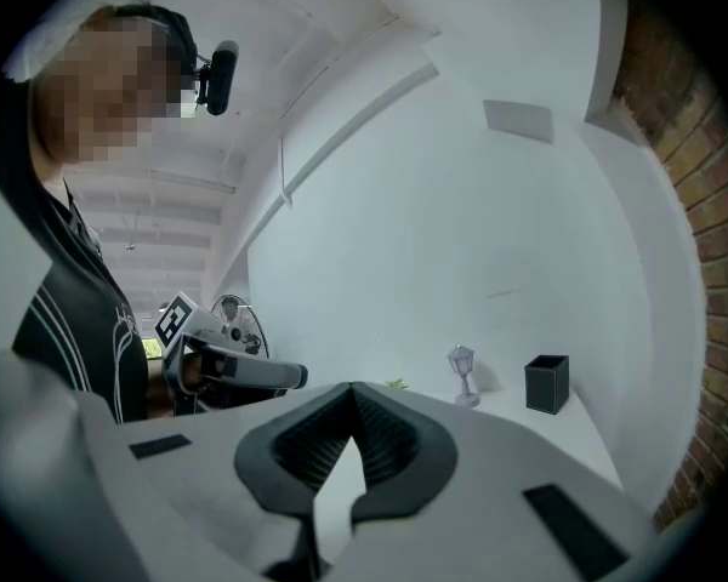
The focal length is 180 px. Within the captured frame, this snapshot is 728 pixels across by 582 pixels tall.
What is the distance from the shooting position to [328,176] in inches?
38.83

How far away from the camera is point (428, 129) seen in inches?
23.75

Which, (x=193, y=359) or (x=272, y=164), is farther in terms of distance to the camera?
(x=272, y=164)

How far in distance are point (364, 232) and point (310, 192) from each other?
0.600m

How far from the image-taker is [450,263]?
593mm

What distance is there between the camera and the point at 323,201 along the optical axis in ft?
3.303

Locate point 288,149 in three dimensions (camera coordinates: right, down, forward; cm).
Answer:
(-62.3, -118.0, 122.2)

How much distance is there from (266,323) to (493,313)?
1.632 meters

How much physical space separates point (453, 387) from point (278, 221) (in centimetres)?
158.6

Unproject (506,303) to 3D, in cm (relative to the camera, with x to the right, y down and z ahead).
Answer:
(43.5, 4.0, 48.3)

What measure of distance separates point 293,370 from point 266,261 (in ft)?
5.216

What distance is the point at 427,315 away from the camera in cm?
64.3

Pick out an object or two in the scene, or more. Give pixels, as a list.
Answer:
- standing fan [240, 326]

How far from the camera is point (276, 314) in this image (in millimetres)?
1375

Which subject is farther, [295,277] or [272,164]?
[272,164]

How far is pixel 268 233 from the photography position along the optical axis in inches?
58.20

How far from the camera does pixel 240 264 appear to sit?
2147mm

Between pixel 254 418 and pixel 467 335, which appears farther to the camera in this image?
pixel 467 335
